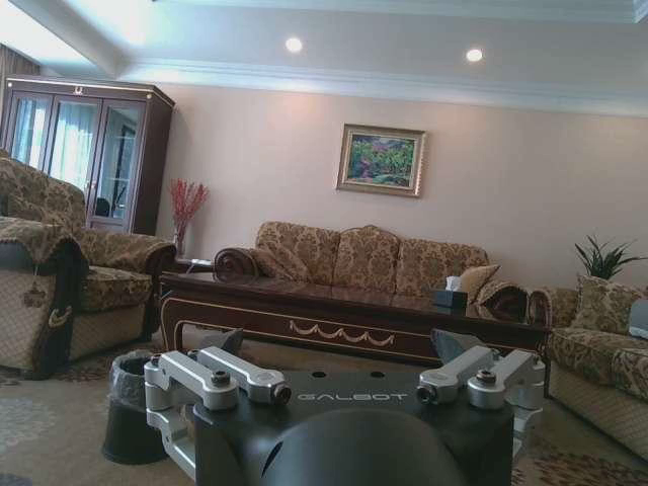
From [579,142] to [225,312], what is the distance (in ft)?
11.90

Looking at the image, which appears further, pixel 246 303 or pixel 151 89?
pixel 151 89

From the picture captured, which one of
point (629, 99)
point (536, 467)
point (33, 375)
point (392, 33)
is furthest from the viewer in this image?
point (629, 99)

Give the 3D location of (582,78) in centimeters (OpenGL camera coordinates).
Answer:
(234.7, 149.4, -348.2)

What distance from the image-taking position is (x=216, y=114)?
4105 mm

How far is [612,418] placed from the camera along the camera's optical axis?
1.77m

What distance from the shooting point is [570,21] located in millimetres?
2775

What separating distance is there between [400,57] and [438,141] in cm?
85.2

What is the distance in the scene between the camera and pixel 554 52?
10.360ft

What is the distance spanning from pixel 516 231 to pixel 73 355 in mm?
3576

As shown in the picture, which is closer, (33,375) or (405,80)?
(33,375)

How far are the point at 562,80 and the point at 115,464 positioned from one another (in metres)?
4.28

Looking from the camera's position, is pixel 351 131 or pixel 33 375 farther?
pixel 351 131

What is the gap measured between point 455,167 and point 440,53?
1.02 meters

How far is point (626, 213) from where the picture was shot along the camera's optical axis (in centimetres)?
356.6

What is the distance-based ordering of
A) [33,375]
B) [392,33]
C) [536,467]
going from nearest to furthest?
[536,467], [33,375], [392,33]

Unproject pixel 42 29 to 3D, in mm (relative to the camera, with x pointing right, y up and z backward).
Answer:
(-2400, 1882, -3414)

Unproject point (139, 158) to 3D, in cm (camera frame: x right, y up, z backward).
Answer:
(-169.4, 83.1, -372.8)

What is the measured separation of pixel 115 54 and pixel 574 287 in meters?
5.01

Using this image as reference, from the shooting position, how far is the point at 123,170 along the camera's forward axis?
3.83m

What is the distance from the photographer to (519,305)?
2.77 meters

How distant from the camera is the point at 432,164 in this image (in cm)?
380.8

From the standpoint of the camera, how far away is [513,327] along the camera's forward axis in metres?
1.64
